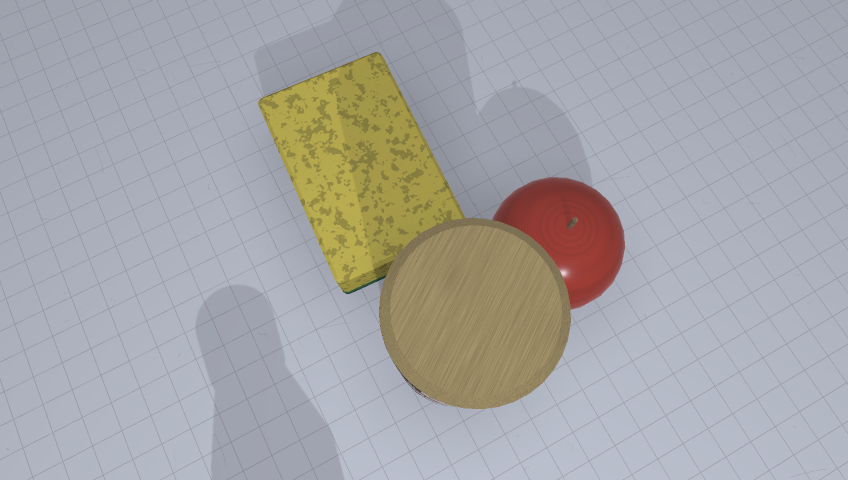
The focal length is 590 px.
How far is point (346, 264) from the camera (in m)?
0.292
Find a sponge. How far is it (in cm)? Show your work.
Pixel: (358, 167)
Opposite edges: (299, 198), (426, 143)
Size in pixels = √((426 − 299)² + (198 − 143)²) = 138 px
Actual size ≈ 7.2 cm
Distance from the camera = focal length × actual size ÷ size in pixels = 590 × 7.2 ÷ 138 = 30.8 cm
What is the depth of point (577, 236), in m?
0.267
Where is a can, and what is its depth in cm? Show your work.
Pixel: (474, 314)
Opposite edges: (379, 314), (570, 314)
Size in pixels = 570 − 379 = 191 px
Actual size ≈ 6.5 cm
Distance from the camera = focal length × actual size ÷ size in pixels = 590 × 6.5 ÷ 191 = 20.1 cm
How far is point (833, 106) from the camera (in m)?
0.355
